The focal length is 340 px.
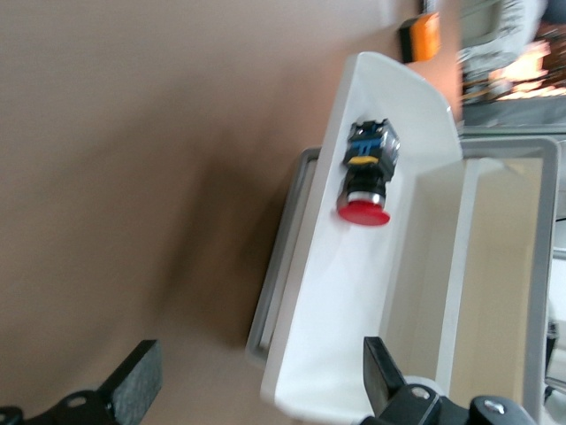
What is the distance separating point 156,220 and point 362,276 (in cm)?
20.0

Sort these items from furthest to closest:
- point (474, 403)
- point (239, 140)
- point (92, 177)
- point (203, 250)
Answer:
point (239, 140), point (203, 250), point (92, 177), point (474, 403)

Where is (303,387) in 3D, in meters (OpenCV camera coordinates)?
(0.014, 0.131, 0.262)

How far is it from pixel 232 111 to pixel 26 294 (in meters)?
0.240

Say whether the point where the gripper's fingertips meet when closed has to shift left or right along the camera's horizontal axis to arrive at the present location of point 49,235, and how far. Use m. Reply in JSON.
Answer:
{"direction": "left", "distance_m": 0.151}

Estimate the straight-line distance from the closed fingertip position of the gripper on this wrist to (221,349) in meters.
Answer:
0.245

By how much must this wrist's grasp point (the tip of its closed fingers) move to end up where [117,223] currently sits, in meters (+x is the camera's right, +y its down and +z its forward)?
(-0.123, -0.057, 0.106)

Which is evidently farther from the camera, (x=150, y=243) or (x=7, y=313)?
(x=150, y=243)

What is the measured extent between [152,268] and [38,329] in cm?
9.2

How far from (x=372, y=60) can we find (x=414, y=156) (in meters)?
0.134

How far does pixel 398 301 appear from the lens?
1.190ft

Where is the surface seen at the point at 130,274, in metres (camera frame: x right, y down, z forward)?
(-0.130, 0.049, 0.285)

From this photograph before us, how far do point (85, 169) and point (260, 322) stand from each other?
0.852 ft

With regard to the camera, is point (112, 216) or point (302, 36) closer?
point (112, 216)

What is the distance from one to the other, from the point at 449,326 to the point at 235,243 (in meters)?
0.230

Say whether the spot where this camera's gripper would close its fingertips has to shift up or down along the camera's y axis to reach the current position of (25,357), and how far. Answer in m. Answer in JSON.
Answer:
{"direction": "down", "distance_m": 0.032}

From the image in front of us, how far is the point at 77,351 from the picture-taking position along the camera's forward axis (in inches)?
10.05

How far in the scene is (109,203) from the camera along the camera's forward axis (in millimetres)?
264

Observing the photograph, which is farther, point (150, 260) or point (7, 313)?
point (150, 260)

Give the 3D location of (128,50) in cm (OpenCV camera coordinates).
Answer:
(-12.2, -12.9, 26.3)

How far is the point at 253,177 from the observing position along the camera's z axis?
398 millimetres

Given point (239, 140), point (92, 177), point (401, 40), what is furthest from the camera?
point (401, 40)

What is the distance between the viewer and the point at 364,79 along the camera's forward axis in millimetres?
297

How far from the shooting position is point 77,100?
0.237 metres

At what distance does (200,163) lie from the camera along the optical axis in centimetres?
33.2

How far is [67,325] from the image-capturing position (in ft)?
0.812

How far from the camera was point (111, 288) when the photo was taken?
272 millimetres
